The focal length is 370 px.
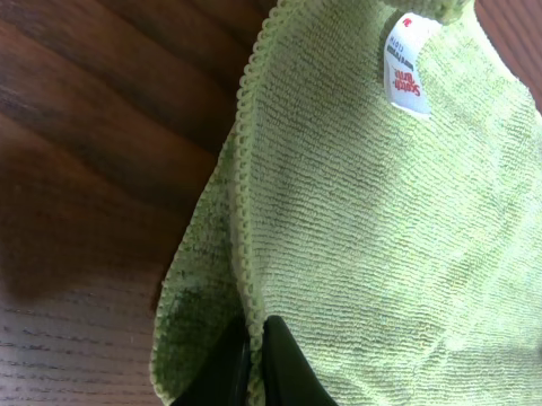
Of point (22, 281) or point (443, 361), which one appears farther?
point (443, 361)

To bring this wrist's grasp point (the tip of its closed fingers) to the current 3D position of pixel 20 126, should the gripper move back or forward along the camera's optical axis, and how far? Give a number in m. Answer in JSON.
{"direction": "back", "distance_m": 0.019}

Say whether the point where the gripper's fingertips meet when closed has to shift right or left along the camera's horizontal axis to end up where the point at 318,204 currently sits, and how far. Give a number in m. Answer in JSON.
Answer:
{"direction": "right", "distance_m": 0.021}

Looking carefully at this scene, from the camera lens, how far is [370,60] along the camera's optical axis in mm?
114

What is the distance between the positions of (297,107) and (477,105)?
0.286 feet

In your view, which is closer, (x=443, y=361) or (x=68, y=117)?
(x=68, y=117)

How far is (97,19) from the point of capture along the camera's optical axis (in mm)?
79

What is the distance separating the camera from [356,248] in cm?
13.1

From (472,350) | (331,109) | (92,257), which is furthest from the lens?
(472,350)

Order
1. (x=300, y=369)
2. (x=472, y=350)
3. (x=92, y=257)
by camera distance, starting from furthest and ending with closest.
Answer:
(x=472, y=350) > (x=92, y=257) > (x=300, y=369)

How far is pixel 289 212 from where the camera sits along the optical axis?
0.364ft

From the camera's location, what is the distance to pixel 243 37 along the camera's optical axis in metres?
0.097

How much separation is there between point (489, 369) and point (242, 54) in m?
0.217

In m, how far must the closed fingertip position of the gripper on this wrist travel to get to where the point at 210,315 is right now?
0.014

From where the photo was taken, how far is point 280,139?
10.5 cm

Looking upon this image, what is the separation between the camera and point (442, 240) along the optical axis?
15.9cm

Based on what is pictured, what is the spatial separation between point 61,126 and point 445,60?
5.01 inches

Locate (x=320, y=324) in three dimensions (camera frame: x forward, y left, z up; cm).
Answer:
(12.9, -1.7, -4.2)

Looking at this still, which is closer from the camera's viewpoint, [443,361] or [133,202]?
[133,202]

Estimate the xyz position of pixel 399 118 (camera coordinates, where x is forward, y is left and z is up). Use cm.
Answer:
(12.7, -4.4, 2.9)

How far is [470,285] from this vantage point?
7.06 inches

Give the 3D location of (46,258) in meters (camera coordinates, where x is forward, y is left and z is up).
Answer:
(0.086, 0.055, -0.014)

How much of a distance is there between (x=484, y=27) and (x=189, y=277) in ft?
0.492

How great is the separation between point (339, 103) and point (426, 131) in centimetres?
4.2

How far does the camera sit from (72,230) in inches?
3.46

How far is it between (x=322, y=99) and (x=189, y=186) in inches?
1.85

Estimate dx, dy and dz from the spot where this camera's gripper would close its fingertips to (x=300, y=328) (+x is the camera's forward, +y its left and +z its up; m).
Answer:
(0.029, -0.016, -0.009)
